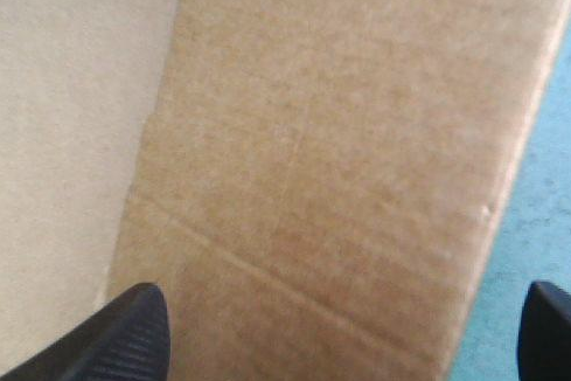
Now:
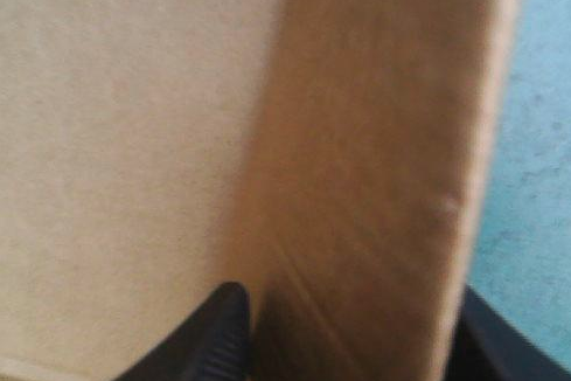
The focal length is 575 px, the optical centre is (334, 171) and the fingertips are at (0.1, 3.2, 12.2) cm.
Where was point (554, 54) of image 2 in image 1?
[546, 119]
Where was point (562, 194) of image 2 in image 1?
[552, 242]
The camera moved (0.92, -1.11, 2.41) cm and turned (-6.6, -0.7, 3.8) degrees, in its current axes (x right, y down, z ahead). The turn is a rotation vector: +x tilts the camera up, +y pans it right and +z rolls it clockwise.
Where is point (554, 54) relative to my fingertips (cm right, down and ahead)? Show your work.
In image 1: (546, 119)
Lens distortion: small
Corrected for the turn = (546, 119) rotated by (6.6, 0.7, -3.8) degrees = (552, 36)
Disparity in y = 36 - 54 = -18 px
Pixels from centre = 36 - 171 = -135 px
Depth = (focal length * move down - pixels from centre * move ahead) / disparity = (575 * (-1.11) - (-135) * 2.41) / (-18) = (-638.25 - (-325.35)) / (-18) = -312.9 / (-18) = 17.4 cm
Right of the camera = (x - centre x) * depth / focal length = (554 - 334) * 17.4 / 575 = 6.7 cm
Down from the camera = (y - centre y) * depth / focal length = (54 - 171) * 17.4 / 575 = -3.5 cm
Offset = (right, down, depth) - fingertips = (6.7, -3.5, 17.4) - (0.1, 3.2, 12.2) = (6.6, -6.7, 5.2) cm
If I closed now, would that point be between the fingertips? no
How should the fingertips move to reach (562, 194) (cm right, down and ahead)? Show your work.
In image 1: (552, 242)
Lens distortion: small
Corrected for the turn = (552, 242) rotated by (6.6, 0.7, -3.8) degrees = (561, 161)
Disparity in y = 161 - 194 = -33 px
Pixels from centre = 161 - 171 = -10 px
Depth = (focal length * move down - pixels from centre * move ahead) / disparity = (575 * (-1.11) - (-10) * 2.41) / (-33) = (-638.25 - (-24.1)) / (-33) = -614.15 / (-33) = 18.6 cm
Right of the camera = (x - centre x) * depth / focal length = (562 - 334) * 18.6 / 575 = 7.4 cm
Down from the camera = (y - centre y) * depth / focal length = (194 - 171) * 18.6 / 575 = 0.7 cm
Offset = (right, down, depth) - fingertips = (7.4, 0.7, 18.6) - (0.1, 3.2, 12.2) = (7.3, -2.5, 6.4) cm
If I closed now, would that point be between the fingertips? no
